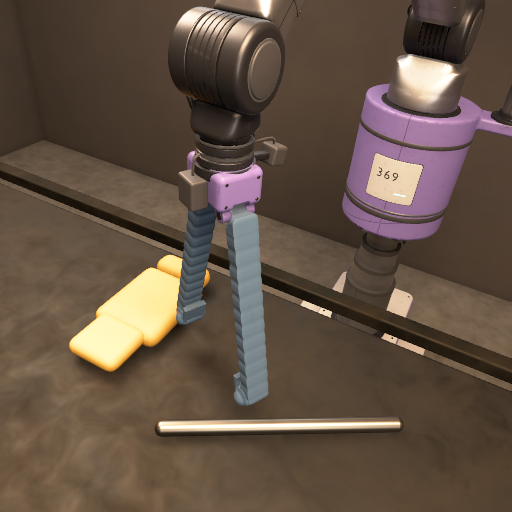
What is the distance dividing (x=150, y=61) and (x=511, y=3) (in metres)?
1.70

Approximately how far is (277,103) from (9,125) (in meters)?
1.82

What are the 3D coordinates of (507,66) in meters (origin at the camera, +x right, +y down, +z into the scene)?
(0.946, -0.713, 1.749)

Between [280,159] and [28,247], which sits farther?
[28,247]

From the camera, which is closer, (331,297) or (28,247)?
(331,297)

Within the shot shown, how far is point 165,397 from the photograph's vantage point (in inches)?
27.62

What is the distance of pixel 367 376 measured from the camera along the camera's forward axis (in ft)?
2.51

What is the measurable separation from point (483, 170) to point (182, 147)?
158.5 cm

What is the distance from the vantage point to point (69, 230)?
40.38 inches

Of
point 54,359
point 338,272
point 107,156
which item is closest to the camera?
point 54,359

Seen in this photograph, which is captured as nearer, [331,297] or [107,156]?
[331,297]

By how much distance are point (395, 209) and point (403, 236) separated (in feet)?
0.29

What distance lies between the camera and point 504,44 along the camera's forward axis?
1719 millimetres

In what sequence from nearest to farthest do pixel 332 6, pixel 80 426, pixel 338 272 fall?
pixel 80 426 < pixel 332 6 < pixel 338 272

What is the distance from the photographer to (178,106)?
2.55m

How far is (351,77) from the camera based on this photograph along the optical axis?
2.04 metres

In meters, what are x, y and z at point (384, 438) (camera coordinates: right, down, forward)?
(0.187, 0.265, 0.675)

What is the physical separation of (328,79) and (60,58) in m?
1.70

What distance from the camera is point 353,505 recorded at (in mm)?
595

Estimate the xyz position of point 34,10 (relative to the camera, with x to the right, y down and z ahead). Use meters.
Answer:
(-1.283, -1.422, 2.691)

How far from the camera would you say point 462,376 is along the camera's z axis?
0.78 metres

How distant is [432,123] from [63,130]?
8.788 ft

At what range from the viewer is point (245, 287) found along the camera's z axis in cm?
54.4
